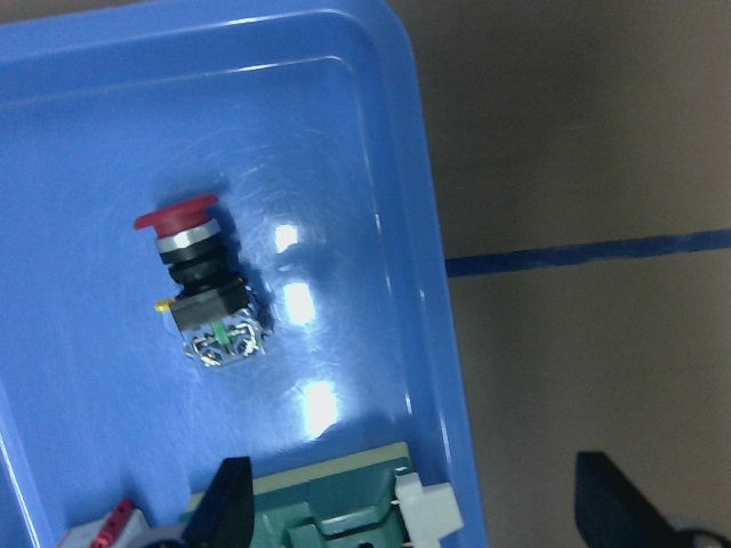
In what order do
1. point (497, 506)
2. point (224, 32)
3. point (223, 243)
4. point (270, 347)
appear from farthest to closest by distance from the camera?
1. point (497, 506)
2. point (270, 347)
3. point (223, 243)
4. point (224, 32)

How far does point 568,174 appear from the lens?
10.42 inches

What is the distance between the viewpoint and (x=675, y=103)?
0.261 m

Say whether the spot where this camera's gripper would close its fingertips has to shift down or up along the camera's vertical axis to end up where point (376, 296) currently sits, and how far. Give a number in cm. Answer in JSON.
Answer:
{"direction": "up", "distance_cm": 4.7}

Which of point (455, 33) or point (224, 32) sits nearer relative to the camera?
point (224, 32)

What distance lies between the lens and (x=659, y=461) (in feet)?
0.974

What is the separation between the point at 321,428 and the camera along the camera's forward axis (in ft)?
0.917

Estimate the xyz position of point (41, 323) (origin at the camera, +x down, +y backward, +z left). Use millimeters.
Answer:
(24, -263, 162)

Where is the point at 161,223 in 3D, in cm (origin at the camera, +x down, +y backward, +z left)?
(-2.3, -22.9, 8.9)

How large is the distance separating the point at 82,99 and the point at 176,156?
48mm

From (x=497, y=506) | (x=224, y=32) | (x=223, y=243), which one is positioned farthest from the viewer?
(x=497, y=506)

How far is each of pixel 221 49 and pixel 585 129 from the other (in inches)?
6.94

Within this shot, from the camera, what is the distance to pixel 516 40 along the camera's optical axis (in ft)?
0.827

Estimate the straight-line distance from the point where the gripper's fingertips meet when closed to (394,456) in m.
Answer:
0.117

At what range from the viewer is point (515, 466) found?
29.3cm

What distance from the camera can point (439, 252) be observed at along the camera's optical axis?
0.783 feet

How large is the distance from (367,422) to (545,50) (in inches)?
8.11

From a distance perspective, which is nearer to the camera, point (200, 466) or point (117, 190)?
point (117, 190)

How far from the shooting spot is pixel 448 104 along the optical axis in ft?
0.838

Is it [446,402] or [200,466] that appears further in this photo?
[200,466]

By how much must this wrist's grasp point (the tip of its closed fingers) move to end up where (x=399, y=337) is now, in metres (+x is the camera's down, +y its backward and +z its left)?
(-0.026, -0.110, -0.003)

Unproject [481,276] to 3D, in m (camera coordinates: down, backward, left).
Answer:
(0.000, -0.272, -0.058)

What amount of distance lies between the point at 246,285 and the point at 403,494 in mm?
122

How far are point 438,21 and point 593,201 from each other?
0.384 feet

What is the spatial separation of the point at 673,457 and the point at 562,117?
0.652 ft

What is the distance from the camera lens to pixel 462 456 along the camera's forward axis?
0.255 meters

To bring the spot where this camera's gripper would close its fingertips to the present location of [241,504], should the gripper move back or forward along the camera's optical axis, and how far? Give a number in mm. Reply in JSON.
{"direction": "back", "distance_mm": 27}
